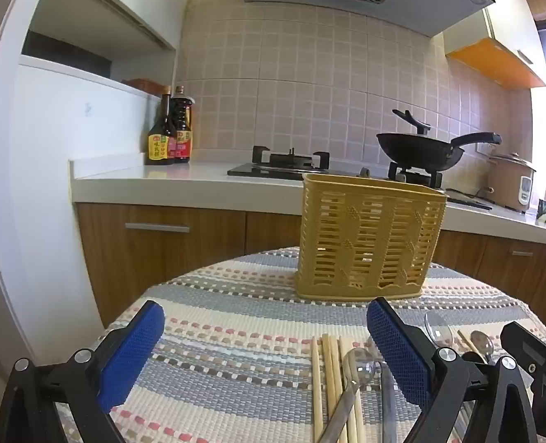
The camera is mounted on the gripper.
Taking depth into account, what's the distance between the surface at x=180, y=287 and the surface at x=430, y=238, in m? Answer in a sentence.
Between the surface at x=180, y=287 and the surface at x=430, y=238, the distance is 0.331 m.
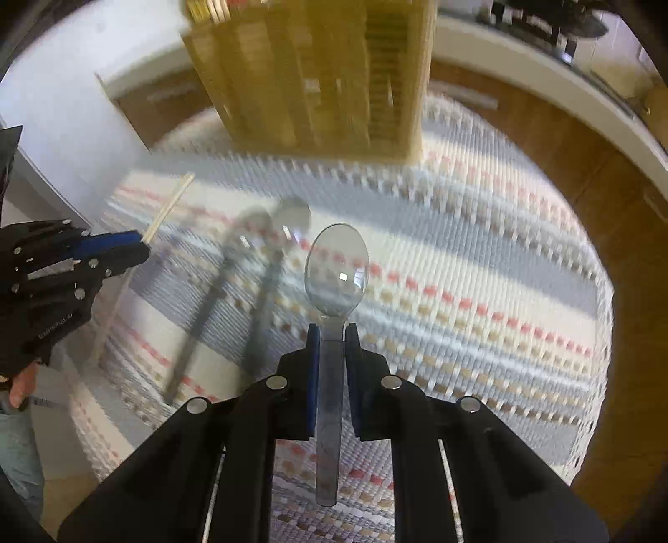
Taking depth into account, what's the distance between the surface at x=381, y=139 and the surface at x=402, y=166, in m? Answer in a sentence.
Between the surface at x=381, y=139 and the surface at x=402, y=166, the distance is 0.031 m.
